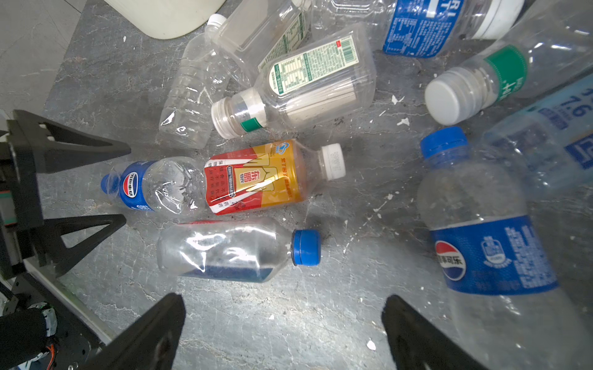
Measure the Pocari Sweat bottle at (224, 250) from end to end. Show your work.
True size ≈ 15.8 cm
Edges: (157, 250), (320, 250)
Size in pixels = 320 − 157 = 163 px
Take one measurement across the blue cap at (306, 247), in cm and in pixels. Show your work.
True size ≈ 2.4 cm
Edges: (292, 247), (320, 247)
Size in pixels = 320 − 292 = 28 px
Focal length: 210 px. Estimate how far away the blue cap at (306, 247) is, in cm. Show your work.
Depth = focal length × true size / size in pixels = 210 × 2.4 / 28 = 18.0 cm
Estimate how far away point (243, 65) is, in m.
0.21
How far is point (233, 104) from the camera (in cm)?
21.6
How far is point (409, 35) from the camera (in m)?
0.18
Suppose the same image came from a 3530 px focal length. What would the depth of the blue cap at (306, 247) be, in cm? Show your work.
Depth = focal length × true size / size in pixels = 3530 × 2.4 / 28 = 302.6 cm
